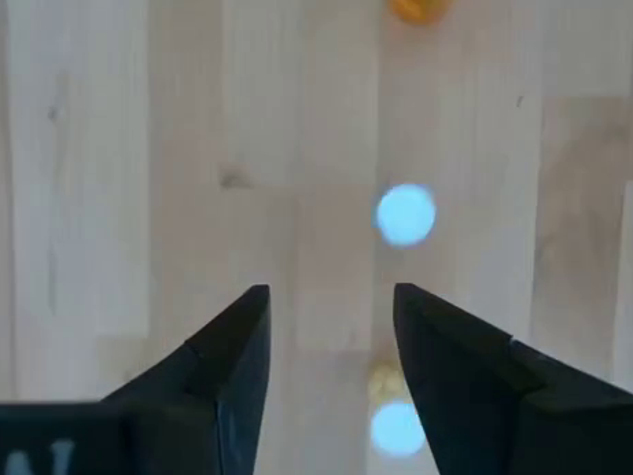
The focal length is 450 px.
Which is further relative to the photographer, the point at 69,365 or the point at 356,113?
the point at 69,365

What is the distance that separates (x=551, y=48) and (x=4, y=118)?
0.338 metres

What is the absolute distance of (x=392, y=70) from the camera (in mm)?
264

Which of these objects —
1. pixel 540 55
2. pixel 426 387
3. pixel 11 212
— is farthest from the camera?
pixel 11 212

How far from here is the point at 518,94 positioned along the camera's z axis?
0.262 metres

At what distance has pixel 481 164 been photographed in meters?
0.266

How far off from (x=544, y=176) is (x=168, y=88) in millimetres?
231

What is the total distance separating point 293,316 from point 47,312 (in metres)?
0.164

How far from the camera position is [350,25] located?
26.2 centimetres

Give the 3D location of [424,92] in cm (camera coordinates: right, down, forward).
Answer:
(6.3, -8.5, 26.4)

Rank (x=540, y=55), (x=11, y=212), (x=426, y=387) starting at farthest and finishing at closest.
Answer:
(x=11, y=212), (x=540, y=55), (x=426, y=387)

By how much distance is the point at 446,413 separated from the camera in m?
0.084

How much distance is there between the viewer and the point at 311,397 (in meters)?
0.282

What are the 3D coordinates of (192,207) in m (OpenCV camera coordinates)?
(-0.078, -0.019, 0.275)

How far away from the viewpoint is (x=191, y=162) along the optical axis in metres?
0.273

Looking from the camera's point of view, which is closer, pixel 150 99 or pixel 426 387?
pixel 426 387

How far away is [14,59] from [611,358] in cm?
41.2

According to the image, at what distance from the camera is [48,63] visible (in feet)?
0.889

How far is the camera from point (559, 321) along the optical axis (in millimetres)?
271

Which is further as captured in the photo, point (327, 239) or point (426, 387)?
point (327, 239)

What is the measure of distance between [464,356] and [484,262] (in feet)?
0.683

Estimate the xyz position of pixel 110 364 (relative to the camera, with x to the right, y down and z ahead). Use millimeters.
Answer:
(-136, 84, 287)
